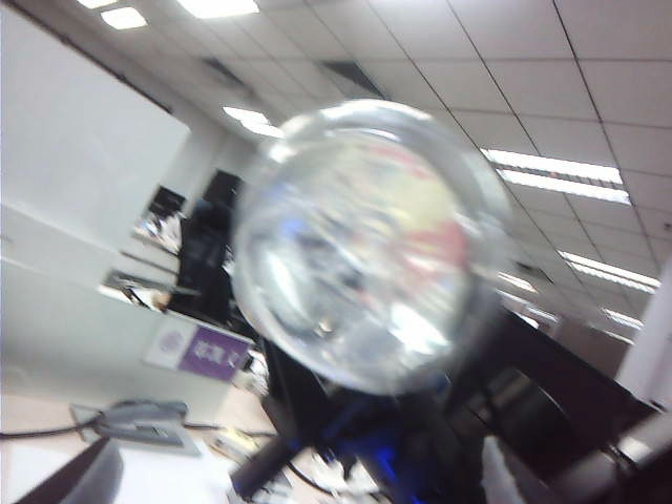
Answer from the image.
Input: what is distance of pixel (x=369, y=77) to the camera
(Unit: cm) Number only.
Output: 400.9
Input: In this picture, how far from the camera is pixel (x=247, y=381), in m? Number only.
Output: 1.210
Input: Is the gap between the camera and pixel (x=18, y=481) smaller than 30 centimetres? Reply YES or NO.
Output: NO.
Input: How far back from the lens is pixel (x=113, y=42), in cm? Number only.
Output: 634.7
